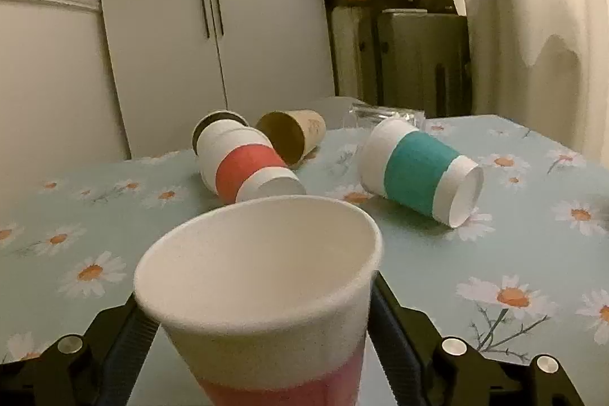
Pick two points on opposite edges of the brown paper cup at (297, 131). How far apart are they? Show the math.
Real span ≈ 5.7 cm
Edges: (280, 111), (312, 150)
Apparent span = sqrt((312 - 280)^2 + (150 - 111)^2) = 50 px
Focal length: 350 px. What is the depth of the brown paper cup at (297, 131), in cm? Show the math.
Distance = focal length * real span / apparent span = 350 * 5.7 / 50 = 39.9 cm
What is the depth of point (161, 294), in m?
0.086
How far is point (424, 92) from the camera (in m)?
1.038
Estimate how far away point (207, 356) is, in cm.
7.8
